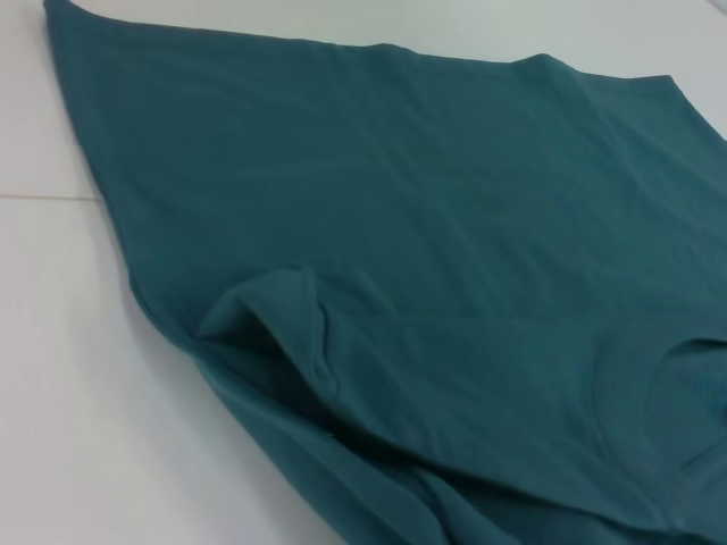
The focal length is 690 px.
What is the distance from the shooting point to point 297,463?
0.774ft

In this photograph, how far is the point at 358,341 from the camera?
288 millimetres

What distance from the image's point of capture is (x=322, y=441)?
240 mm

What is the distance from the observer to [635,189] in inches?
18.66

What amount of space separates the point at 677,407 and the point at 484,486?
0.416 ft

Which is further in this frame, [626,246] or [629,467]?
[626,246]

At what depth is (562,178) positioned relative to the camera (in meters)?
0.450

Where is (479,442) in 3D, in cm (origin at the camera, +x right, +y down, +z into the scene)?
(4.8, 6.4, 27.0)

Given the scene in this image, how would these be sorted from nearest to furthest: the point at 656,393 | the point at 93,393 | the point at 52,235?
the point at 93,393, the point at 52,235, the point at 656,393

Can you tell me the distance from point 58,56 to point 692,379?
1.180 feet

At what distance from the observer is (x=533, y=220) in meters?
0.403

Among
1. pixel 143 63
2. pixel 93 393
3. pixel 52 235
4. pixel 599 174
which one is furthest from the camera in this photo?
pixel 599 174

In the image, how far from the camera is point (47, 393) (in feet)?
0.751

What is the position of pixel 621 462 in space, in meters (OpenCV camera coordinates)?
(0.111, 0.077, 0.291)

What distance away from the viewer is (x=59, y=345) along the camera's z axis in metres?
0.243

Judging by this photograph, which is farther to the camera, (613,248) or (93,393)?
(613,248)

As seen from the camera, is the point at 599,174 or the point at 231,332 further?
the point at 599,174

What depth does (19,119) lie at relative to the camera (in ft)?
1.042

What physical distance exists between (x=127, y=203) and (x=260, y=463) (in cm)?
13.3

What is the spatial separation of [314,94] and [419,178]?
8.6 centimetres

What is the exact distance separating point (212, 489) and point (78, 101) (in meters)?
0.211

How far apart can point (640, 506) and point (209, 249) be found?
204 millimetres

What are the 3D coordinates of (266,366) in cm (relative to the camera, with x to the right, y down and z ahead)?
(-3.4, 3.4, 26.3)
